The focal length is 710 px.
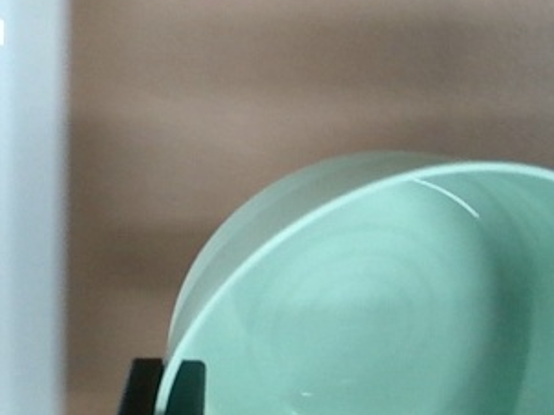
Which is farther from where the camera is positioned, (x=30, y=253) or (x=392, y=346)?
(x=30, y=253)

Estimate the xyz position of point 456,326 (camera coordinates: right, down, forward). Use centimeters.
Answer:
(5.2, 3.4, 21.4)

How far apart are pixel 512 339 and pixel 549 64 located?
0.13 meters

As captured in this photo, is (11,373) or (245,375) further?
(11,373)

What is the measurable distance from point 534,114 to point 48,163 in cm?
19.6

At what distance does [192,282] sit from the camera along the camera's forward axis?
16.5 cm

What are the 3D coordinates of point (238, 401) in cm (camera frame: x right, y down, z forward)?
(-1.1, 5.5, 20.6)

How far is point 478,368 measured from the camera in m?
0.21

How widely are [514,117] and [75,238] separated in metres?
0.19

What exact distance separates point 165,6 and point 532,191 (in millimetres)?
166

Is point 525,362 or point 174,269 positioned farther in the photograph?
point 174,269

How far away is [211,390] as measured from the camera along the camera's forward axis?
200 millimetres

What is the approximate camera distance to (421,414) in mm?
219

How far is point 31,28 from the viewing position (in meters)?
0.21

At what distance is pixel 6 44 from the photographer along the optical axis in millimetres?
186

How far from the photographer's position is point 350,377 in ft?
0.71

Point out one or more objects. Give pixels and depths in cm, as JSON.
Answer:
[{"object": "bowl", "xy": [479, 351], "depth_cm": 21.5}]

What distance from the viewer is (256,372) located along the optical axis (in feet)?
0.69
